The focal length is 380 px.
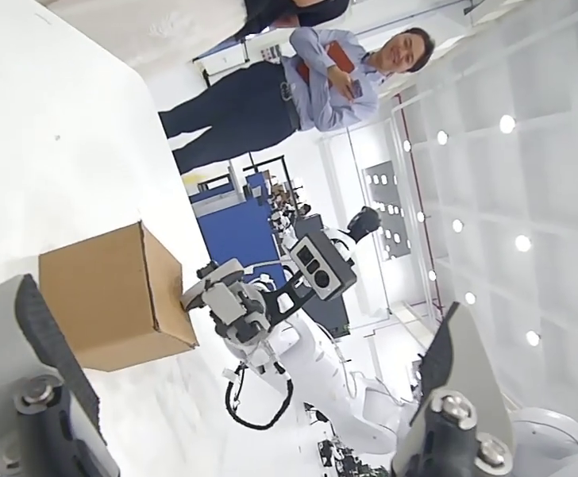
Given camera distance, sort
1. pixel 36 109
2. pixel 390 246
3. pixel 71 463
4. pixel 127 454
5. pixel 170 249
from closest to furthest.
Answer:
pixel 71 463 < pixel 127 454 < pixel 36 109 < pixel 170 249 < pixel 390 246

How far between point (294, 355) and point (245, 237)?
83.4 centimetres

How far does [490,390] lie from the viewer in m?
0.086

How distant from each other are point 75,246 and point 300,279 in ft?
0.806

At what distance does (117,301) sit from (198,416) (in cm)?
28.7

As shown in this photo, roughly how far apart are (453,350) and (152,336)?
202mm

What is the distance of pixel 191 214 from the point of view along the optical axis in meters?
0.755

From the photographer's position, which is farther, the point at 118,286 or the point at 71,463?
the point at 118,286

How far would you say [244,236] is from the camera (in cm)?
130.5

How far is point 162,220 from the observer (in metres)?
0.573

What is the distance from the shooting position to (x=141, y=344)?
0.825 feet

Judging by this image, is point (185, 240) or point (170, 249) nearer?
point (170, 249)

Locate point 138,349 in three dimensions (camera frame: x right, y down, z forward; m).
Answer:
(-0.109, 0.080, 0.260)

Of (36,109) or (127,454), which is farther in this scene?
(36,109)

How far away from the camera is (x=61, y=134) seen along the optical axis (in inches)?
13.85

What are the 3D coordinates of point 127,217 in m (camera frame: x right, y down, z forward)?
(-0.194, -0.026, 0.446)

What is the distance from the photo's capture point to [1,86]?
0.280 meters

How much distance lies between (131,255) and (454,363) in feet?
0.742

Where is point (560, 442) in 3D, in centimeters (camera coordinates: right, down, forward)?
(41.0, 30.2, 55.3)

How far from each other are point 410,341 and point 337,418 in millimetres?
6503

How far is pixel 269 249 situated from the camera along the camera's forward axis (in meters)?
1.321

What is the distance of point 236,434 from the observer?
23.39 inches

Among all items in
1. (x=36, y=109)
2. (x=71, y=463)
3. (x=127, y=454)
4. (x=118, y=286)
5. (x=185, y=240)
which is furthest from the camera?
(x=185, y=240)
